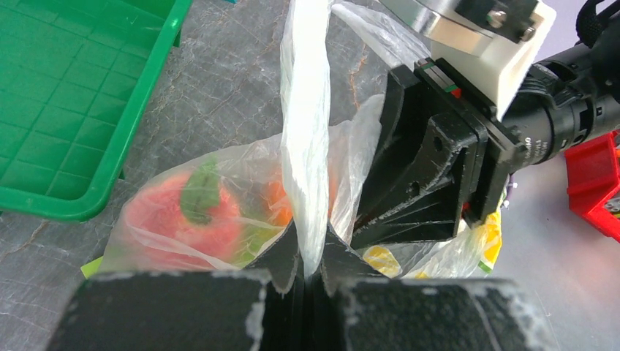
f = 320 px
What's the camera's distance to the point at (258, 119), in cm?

The camera is 33.7 cm from the point at (258, 119).

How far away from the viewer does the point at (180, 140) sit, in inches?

11.5 in, roughly.

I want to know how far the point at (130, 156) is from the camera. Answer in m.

0.267 m, roughly.

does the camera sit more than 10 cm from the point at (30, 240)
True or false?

True

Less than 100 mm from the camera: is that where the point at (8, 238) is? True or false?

False

